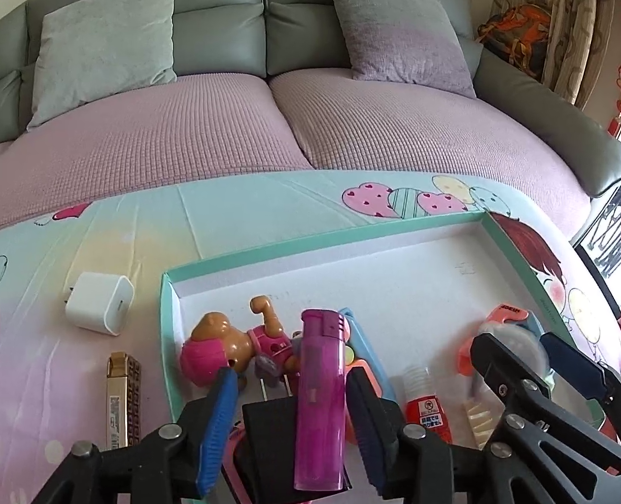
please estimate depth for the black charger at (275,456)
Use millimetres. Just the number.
105

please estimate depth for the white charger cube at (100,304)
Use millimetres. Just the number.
170

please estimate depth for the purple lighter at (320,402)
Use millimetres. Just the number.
110

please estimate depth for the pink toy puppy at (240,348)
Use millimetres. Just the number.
151

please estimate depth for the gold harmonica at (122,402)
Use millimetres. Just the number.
135

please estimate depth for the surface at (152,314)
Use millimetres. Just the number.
194

